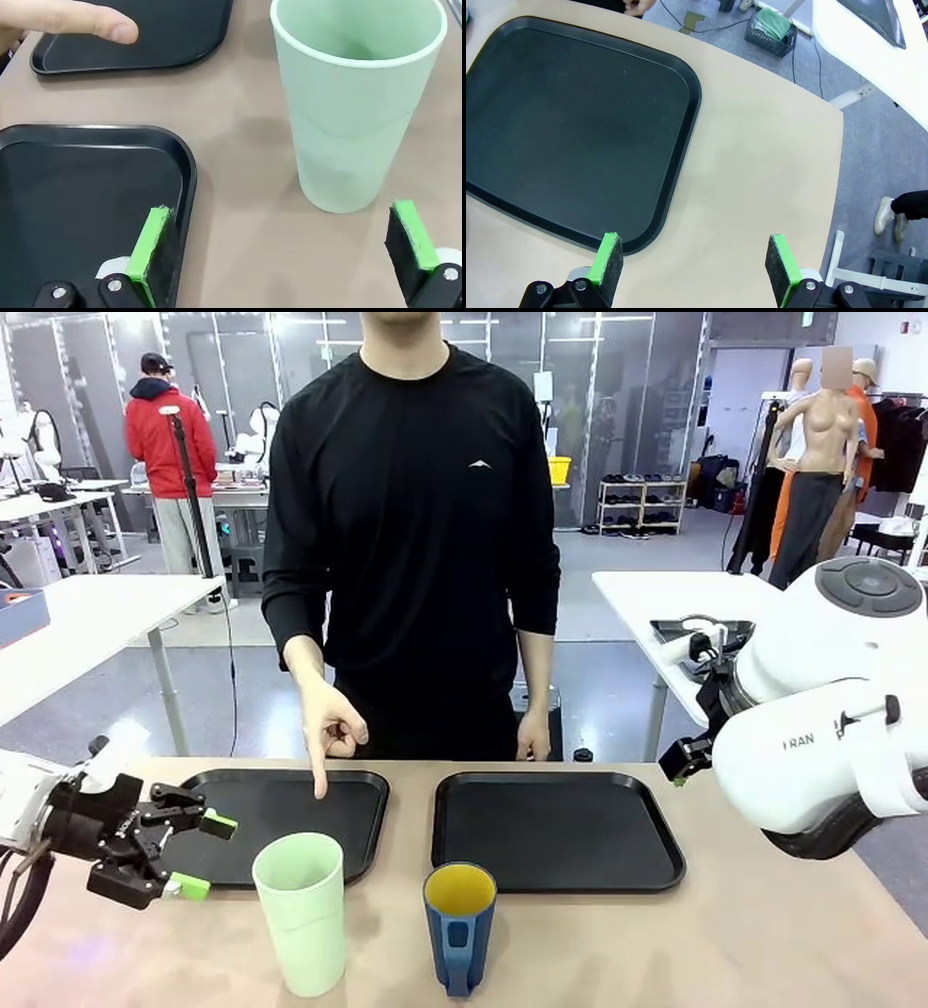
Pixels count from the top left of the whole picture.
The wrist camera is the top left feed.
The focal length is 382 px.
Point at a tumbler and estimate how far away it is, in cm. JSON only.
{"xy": [357, 87], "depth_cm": 16.1}
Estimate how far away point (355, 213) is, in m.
0.28
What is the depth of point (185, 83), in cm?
38.1
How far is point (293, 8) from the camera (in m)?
0.20
